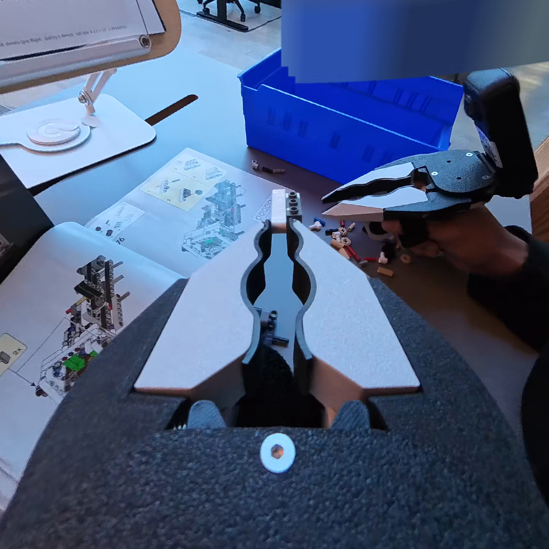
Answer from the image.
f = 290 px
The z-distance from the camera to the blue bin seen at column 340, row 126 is 13.3 inches.
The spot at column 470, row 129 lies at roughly 81.1 inches from the camera.
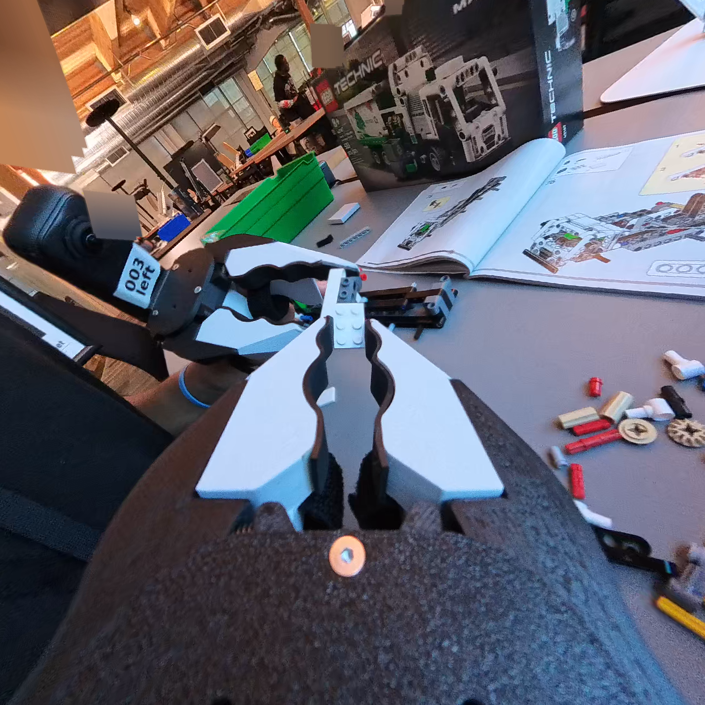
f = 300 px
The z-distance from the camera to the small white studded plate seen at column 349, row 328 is 6.2 inches.
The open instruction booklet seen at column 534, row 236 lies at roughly 10.0 inches from the camera.
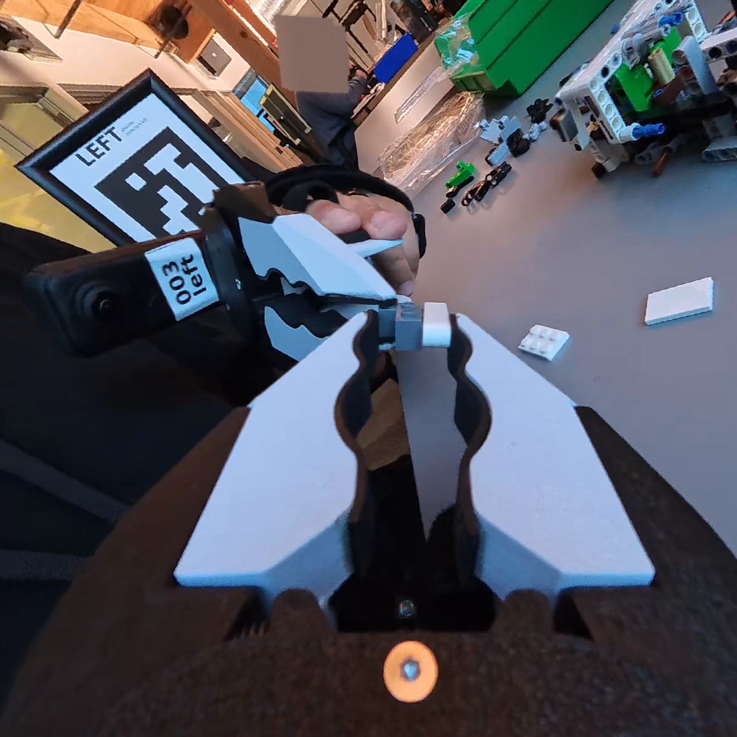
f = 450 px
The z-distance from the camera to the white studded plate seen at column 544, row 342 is 8.5 inches.
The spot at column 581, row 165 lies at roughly 11.9 inches from the camera.
